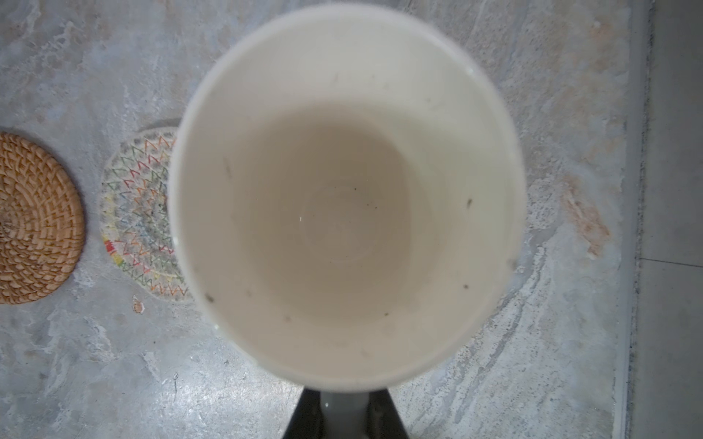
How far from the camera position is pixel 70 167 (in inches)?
6.51

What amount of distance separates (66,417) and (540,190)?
1.219 ft

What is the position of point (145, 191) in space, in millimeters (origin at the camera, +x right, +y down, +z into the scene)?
(-129, -25, 163)

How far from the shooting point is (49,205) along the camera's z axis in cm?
16.1

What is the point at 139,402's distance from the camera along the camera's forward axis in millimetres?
179

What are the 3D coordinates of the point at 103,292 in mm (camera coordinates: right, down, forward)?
(-166, 39, 173)

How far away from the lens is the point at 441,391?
17.9cm

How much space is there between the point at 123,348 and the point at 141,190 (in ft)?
0.350

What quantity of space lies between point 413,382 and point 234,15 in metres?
0.263

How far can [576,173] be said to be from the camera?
0.167 m

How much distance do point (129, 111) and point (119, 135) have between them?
0.016 meters

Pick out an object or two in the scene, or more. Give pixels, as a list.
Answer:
- cup [342,209]

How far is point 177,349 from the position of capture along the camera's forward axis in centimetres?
17.6

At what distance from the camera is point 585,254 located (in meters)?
0.172

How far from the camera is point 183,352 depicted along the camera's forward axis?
0.578 feet
